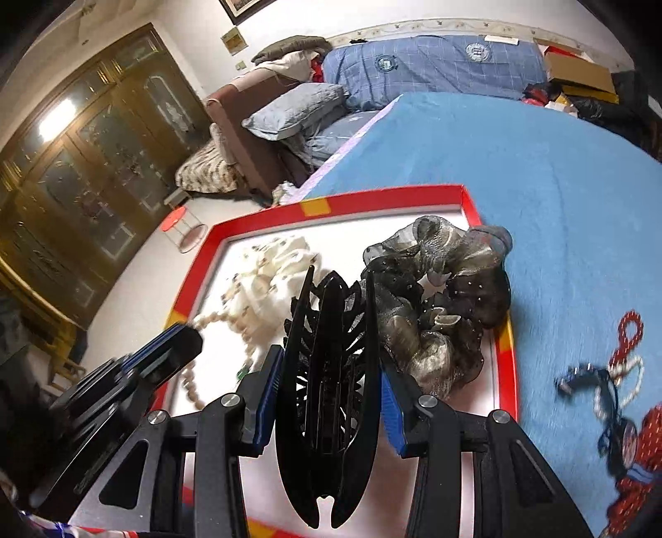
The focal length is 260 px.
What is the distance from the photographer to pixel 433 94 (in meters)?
0.376

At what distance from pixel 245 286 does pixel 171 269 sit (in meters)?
2.196

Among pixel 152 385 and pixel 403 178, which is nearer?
pixel 152 385

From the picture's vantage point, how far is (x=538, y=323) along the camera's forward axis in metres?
0.125

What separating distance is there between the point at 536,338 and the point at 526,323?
0.013m

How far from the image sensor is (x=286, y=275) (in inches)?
6.84

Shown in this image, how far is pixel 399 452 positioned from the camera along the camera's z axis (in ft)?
0.199

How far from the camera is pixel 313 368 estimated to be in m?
0.098

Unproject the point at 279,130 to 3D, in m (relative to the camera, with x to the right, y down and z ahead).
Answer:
(-0.249, -0.832, 1.165)

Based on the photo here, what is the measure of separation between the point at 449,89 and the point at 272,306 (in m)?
1.483

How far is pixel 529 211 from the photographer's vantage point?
6.73 inches

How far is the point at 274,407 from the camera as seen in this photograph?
8.2 cm

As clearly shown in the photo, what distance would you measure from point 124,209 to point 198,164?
4.173 ft

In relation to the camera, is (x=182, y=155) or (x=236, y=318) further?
(x=182, y=155)

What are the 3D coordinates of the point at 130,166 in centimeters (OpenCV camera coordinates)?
(-237.1, -142.7, 213.3)

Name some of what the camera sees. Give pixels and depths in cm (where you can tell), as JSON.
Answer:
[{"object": "dark sheer scrunchie", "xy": [447, 298], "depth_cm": 10.9}, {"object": "pearls", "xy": [215, 327]}, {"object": "red bead string", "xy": [627, 335]}]

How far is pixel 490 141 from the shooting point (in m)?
0.241
